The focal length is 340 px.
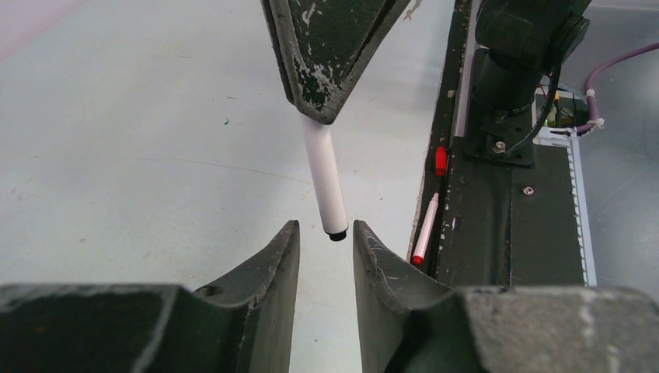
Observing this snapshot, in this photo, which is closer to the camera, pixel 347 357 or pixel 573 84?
pixel 347 357

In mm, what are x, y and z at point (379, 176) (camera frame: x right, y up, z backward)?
(51, 12, -361)

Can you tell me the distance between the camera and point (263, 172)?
375 millimetres

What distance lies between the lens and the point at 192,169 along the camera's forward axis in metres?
0.39

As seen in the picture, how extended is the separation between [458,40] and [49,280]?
0.59 metres

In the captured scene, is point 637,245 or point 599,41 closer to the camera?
point 637,245

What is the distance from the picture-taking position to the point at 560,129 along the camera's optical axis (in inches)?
14.82

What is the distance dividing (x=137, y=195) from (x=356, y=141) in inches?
10.01

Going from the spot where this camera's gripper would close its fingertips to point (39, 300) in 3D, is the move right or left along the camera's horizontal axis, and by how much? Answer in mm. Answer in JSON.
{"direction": "left", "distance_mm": 27}

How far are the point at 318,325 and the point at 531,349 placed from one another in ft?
0.88

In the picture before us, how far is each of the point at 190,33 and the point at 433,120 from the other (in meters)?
0.44

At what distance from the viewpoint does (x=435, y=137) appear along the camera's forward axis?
395mm

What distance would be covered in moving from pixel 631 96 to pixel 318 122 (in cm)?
47.9

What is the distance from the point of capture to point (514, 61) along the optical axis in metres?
0.33

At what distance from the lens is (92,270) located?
0.32 metres

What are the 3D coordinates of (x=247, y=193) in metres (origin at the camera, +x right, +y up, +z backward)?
(-0.091, -0.006, -0.360)

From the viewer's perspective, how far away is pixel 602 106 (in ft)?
1.29

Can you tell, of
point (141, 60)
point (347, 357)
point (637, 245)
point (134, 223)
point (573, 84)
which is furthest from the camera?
point (141, 60)

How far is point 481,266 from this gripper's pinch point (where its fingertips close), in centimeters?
20.2

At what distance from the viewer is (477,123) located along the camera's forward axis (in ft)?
1.24

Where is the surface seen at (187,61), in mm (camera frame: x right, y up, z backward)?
(-223, 194, -513)

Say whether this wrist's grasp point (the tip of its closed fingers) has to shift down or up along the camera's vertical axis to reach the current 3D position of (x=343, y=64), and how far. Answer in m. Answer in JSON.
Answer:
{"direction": "up", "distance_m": 0.053}

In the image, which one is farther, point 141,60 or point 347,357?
point 141,60

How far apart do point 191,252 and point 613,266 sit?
1.252 ft

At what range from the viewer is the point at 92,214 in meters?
0.36

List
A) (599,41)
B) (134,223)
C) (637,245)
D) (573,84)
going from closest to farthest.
(637,245) → (134,223) → (573,84) → (599,41)

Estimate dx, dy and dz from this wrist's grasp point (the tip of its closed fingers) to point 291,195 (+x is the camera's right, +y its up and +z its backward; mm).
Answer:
(-41, 9, -205)
